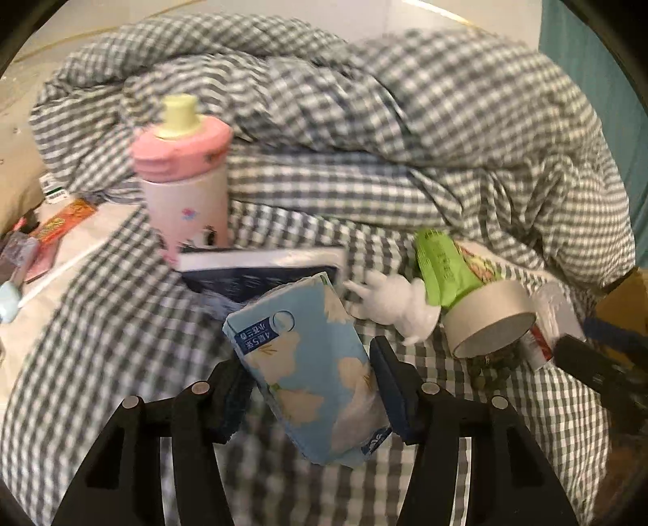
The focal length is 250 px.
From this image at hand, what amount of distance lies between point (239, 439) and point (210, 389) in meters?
0.075

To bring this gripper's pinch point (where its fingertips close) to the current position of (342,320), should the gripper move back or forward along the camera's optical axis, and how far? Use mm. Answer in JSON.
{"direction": "back", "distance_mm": 26}

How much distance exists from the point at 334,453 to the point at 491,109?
1.012 ft

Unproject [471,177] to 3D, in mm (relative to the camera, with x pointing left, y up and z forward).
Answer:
(-202, 128, 256)

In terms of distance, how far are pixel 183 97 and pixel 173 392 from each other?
0.704 feet

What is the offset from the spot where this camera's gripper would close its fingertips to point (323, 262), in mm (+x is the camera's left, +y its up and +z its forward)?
(-6, 44, 29)

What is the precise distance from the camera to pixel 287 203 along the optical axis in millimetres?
271

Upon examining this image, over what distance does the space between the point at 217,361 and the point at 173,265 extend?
0.121 m

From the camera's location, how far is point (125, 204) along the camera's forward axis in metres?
0.288

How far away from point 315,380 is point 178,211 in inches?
6.43

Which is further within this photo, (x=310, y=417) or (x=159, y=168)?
(x=159, y=168)

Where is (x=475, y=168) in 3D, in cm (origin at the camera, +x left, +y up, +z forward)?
(-20.3, 13.8, 24.6)

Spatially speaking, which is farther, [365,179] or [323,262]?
[365,179]

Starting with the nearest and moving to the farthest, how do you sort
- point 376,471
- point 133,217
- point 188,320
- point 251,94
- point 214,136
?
point 376,471, point 214,136, point 188,320, point 251,94, point 133,217

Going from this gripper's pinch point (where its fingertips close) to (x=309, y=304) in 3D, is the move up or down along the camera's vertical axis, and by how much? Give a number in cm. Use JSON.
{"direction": "up", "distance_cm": 2.4}

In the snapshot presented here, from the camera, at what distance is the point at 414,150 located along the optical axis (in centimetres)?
22.2

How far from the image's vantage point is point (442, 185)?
263mm

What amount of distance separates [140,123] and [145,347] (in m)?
0.290

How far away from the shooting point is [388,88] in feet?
0.591

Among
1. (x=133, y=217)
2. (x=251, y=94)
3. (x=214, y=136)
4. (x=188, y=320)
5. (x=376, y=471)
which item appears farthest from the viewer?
(x=133, y=217)

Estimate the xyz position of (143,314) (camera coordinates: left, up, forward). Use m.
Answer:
(0.150, -0.033, 0.179)

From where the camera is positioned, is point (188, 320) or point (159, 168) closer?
point (159, 168)

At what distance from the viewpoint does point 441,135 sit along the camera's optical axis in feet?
0.640

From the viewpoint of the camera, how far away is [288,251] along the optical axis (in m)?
0.161

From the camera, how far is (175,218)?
17.7 centimetres

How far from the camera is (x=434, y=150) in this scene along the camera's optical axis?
8.35 inches

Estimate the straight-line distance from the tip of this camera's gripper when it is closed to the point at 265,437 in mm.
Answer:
73
